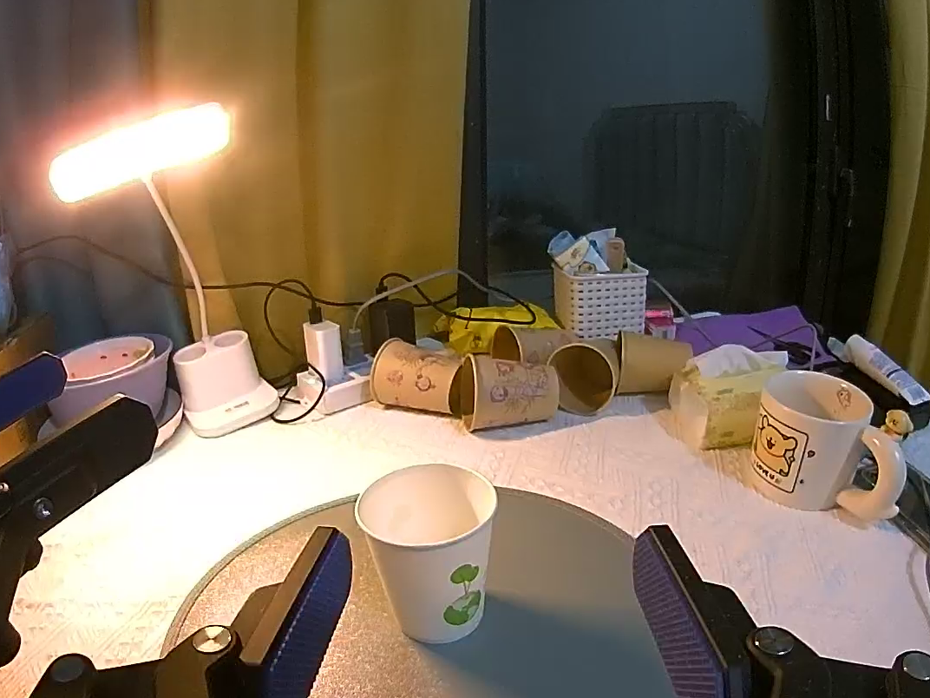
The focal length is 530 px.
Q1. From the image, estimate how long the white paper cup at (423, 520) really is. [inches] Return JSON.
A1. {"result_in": 3.8}

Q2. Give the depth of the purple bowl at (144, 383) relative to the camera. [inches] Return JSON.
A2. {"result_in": 17.2}

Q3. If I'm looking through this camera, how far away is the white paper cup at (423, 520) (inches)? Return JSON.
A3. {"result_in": 11.7}

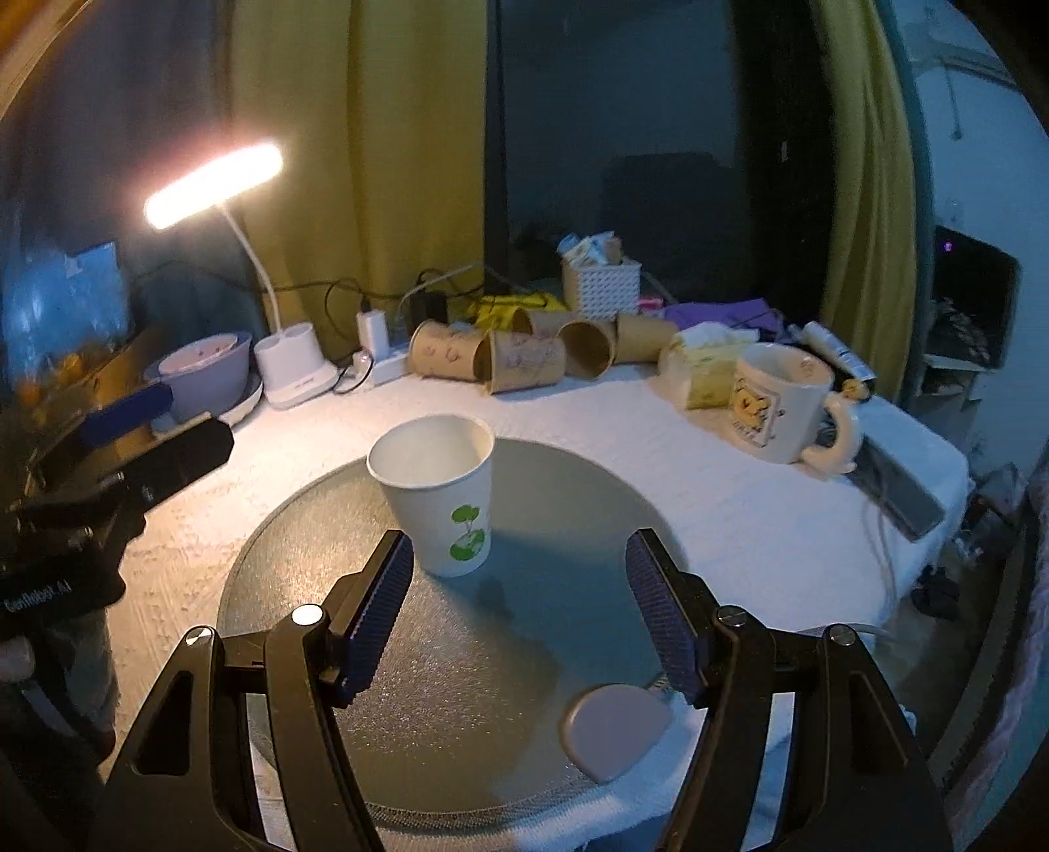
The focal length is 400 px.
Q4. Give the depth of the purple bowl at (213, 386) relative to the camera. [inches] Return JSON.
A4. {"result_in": 14.9}

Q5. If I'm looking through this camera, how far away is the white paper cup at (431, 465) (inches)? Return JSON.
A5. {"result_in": 9.9}

